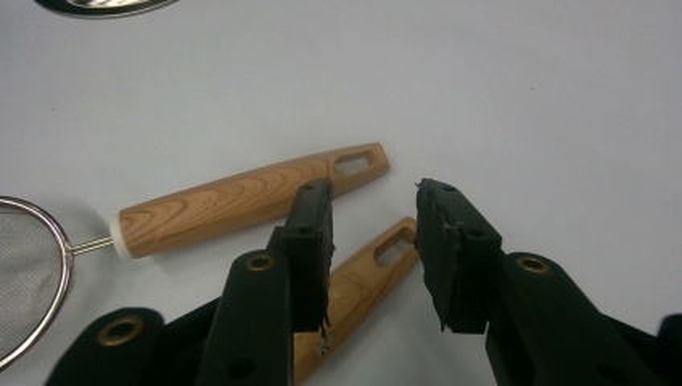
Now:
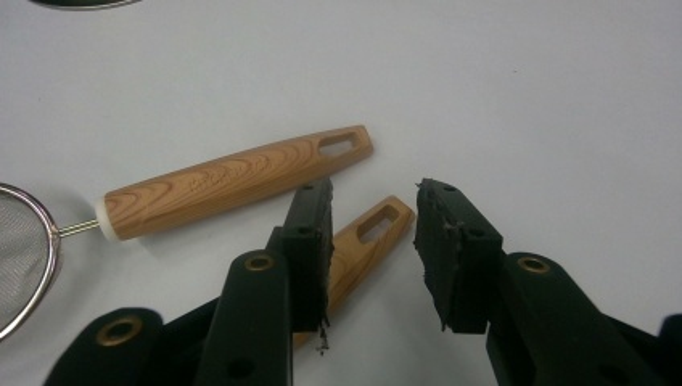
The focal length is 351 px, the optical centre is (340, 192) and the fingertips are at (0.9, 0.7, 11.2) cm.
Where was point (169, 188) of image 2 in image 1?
[184, 207]
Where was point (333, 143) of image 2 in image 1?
[348, 161]
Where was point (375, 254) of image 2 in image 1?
[392, 278]
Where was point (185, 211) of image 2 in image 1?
[200, 230]
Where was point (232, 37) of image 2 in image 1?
[245, 48]
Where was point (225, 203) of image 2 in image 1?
[240, 222]
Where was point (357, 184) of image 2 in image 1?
[373, 203]
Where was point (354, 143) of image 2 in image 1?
[370, 162]
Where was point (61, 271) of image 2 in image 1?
[74, 288]
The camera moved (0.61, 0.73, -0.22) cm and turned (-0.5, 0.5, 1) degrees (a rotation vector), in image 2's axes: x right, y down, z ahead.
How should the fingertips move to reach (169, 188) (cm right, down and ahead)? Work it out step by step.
In image 1: (184, 207)
Lens distortion: small
Without the rotation = (184, 207) rotated by (0.5, -0.5, -1) degrees = (181, 207)
Shift in y = 207 − 188 = 19 px
Pixels from centre = 207 − 192 = 15 px
Depth = (focal length × move down − pixels from centre × move ahead) ÷ shift = (351 × 0.73 − 15 × (-0.22)) ÷ 19 = (256.23 − (-3.3)) ÷ 19 = 259.53 ÷ 19 = 13.7 cm
Right of the camera = (x − centre x) × depth ÷ focal length = (169 − 340) × 13.7 ÷ 351 = -6.7 cm
Down from the camera = (y − centre y) × depth ÷ focal length = (188 − 192) × 13.7 ÷ 351 = -0.2 cm
Offset = (right, down, depth) − fingertips = (-6.7, -0.2, 13.7) − (0.9, 0.7, 11.2) = (-7.6, -0.9, 2.5) cm
Between the fingers? no
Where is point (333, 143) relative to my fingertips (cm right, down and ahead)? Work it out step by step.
In image 1: (348, 161)
Lens distortion: small
Without the rotation = (348, 161) rotated by (0.5, -0.5, -1) degrees = (344, 158)
Shift in y = 158 − 143 = 15 px
Pixels from centre = 158 − 192 = -34 px
Depth = (focal length × move down − pixels from centre × move ahead) ÷ shift = (351 × 0.73 − (-34) × (-0.22)) ÷ 15 = (256.23 − 7.48) ÷ 15 = 248.75 ÷ 15 = 16.6 cm
Right of the camera = (x − centre x) × depth ÷ focal length = (333 − 340) × 16.6 ÷ 351 = -0.3 cm
Down from the camera = (y − centre y) × depth ÷ focal length = (143 − 192) × 16.6 ÷ 351 = -2.3 cm
Offset = (right, down, depth) − fingertips = (-0.3, -2.3, 16.6) − (0.9, 0.7, 11.2) = (-1.2, -3.0, 5.4) cm
Between the fingers? no
